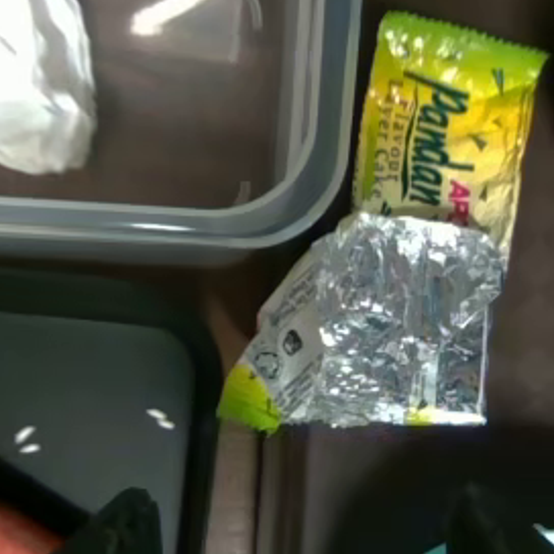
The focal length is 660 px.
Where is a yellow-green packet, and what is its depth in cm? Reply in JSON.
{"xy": [453, 80], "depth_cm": 21.3}
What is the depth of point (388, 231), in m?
0.21
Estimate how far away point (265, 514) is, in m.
0.20
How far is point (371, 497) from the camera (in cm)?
20.8
